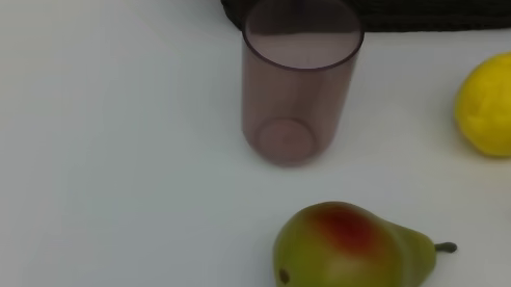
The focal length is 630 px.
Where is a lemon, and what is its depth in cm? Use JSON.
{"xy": [491, 103], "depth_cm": 34.6}
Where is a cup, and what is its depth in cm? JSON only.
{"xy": [299, 75], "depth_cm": 30.1}
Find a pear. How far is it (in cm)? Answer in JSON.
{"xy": [346, 266], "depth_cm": 27.7}
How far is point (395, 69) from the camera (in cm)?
41.4
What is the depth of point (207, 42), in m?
0.429
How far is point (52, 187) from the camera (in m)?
0.367
